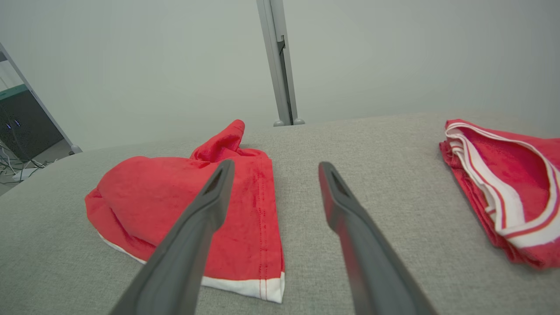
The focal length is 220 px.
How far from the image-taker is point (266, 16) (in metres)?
0.581

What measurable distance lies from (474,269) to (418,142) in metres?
0.189

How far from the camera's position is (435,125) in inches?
13.65

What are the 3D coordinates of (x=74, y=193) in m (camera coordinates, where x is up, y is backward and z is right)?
(-0.066, -0.353, -0.352)

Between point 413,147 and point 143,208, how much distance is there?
0.343 meters

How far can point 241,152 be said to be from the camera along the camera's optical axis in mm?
323

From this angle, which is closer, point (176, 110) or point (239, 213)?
point (239, 213)

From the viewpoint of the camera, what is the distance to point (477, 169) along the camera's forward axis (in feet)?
0.729

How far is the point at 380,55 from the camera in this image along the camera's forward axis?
587 mm

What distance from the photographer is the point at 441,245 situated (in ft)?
0.591

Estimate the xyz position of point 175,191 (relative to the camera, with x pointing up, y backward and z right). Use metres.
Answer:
(-0.038, -0.216, -0.105)

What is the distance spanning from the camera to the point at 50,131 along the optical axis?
1.698 m

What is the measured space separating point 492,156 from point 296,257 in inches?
9.50

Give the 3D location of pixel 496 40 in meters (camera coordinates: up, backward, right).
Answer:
(0.294, -0.522, 0.561)

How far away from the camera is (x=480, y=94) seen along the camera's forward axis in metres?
0.596

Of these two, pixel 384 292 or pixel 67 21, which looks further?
pixel 67 21

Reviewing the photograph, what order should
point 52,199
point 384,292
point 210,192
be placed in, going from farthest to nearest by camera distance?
1. point 52,199
2. point 210,192
3. point 384,292

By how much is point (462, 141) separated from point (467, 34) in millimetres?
488

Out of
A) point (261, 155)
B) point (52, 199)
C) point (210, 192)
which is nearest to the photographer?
point (210, 192)

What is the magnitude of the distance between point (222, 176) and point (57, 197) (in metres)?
0.451

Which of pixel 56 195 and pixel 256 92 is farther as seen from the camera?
pixel 256 92

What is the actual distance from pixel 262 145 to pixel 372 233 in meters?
0.314

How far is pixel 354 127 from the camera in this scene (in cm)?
38.4
